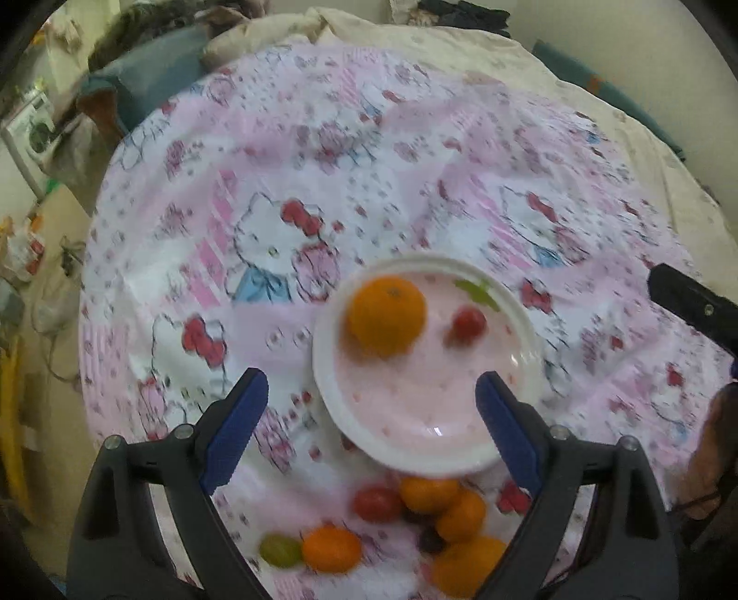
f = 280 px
Q1. I want to know how far point (x=211, y=142) is from the camera.
(a) 29.7 cm (b) 200.7 cm (c) 56.2 cm (d) 106.2 cm
A1. (a) 29.7 cm

Q2. From this vantage point, how far off is point (x=208, y=329)?
(a) 20.5 cm (b) 40.4 cm (c) 79.6 cm (d) 156.8 cm
A2. (a) 20.5 cm

Q3. How far is it from point (x=314, y=268) over to point (x=331, y=125)?
(a) 10.5 cm (b) 21.2 cm (c) 5.2 cm (d) 2.6 cm
A3. (b) 21.2 cm

Q4. From point (x=211, y=142), how far is point (x=577, y=275)?
(a) 50.9 cm (b) 23.9 cm
A4. (a) 50.9 cm

Q5. Is point (x=549, y=300) farther from the camera than point (x=331, y=125), or is it the other way around?
(a) point (x=549, y=300) (b) point (x=331, y=125)
A5. (b) point (x=331, y=125)

Q6. 19 cm — is point (x=577, y=275) closer than that to the camera?
(a) Yes (b) No
A6. (b) No

Q7. Find the real distance, not the image one, between point (x=208, y=329) and point (x=335, y=306).
(a) 10.9 cm (b) 22.8 cm
A7. (a) 10.9 cm

Q8. Along the viewing direction, how far away is point (x=335, y=306)?
(a) 23.4 cm (b) 46.7 cm
A8. (a) 23.4 cm

